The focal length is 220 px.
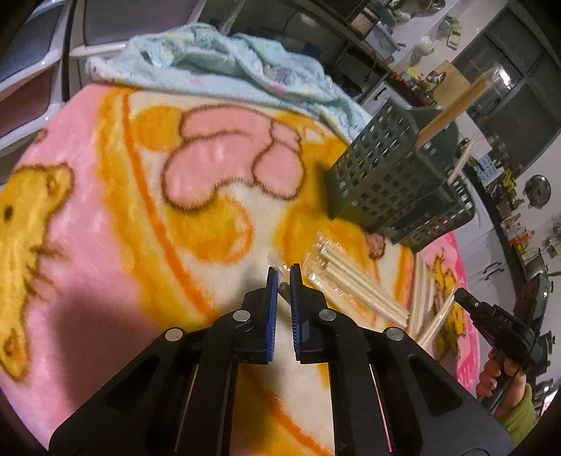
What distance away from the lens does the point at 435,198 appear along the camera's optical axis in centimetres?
18.3

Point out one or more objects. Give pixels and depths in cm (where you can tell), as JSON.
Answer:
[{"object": "wooden handle", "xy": [452, 109]}, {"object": "light blue cloth", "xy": [224, 63], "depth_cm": 23.3}, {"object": "dark perforated utensil basket", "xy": [386, 175], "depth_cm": 16.5}]

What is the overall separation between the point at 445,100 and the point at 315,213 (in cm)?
192.4

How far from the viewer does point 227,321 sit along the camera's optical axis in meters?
0.07

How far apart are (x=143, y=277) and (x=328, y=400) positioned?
0.15 metres

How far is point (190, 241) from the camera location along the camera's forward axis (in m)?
0.13

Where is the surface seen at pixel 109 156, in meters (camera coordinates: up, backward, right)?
(0.051, -0.123, -0.132)

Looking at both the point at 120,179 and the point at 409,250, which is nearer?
the point at 120,179

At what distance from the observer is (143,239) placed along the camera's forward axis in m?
0.11

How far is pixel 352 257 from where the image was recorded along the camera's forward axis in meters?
0.19

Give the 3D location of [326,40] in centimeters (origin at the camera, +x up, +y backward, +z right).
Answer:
(115.9, -98.2, 29.3)

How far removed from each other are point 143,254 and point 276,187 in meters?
0.12

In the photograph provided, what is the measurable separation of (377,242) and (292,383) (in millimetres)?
178

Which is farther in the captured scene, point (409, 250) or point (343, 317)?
point (409, 250)

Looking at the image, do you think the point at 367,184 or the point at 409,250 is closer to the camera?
the point at 367,184

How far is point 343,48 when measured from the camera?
1.10m

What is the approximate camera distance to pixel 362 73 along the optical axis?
1.14m

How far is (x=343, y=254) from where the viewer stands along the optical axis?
187mm
